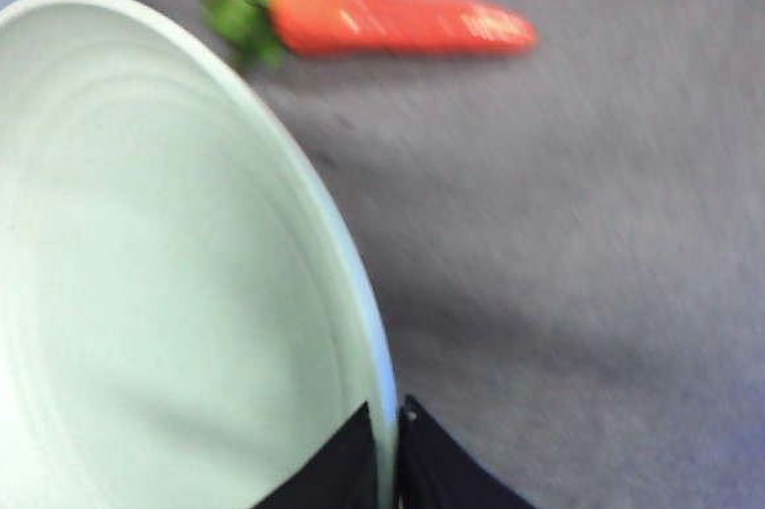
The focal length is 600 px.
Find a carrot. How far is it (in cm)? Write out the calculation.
Pixel: (308, 15)
Edges: (207, 18), (524, 18)
Size in the image = 524 − 207 = 317 px
Real size ≈ 17.6 cm
Depth = focal length × real size / size in the image = 600 × 17.6 / 317 = 33.3 cm
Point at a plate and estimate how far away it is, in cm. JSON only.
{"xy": [173, 333], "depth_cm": 16.8}
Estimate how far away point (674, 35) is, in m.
0.28
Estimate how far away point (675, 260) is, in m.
0.26
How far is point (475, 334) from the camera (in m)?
0.29
